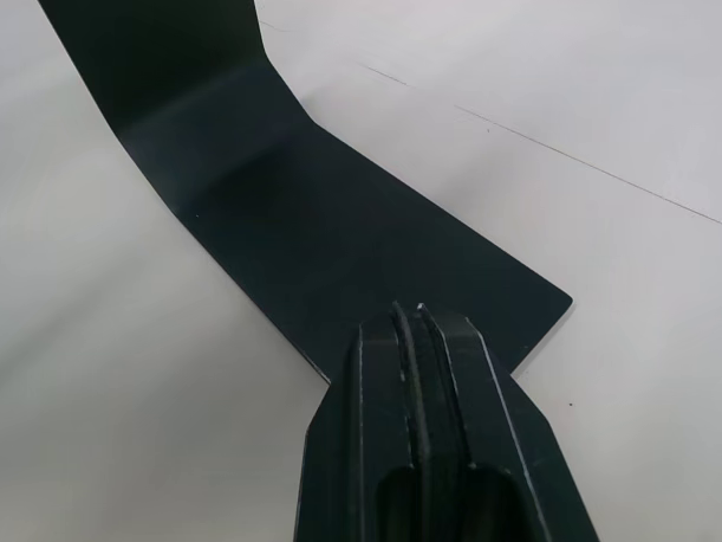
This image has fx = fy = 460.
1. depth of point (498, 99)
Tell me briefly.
From the viewpoint of this photo, point (498, 99) is 15.2 cm away.
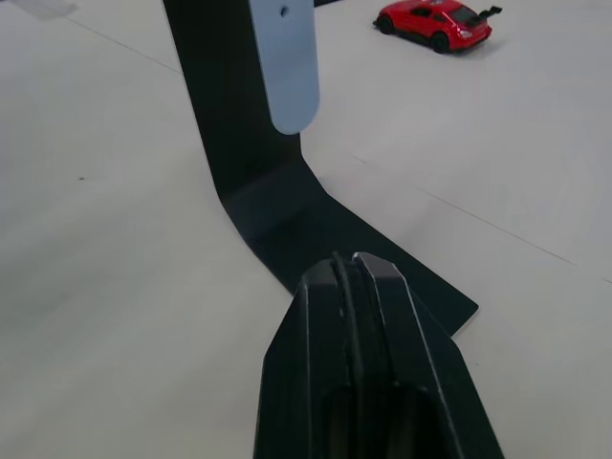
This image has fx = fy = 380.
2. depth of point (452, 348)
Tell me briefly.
From the viewpoint of this photo, point (452, 348) is 6.5 cm away.
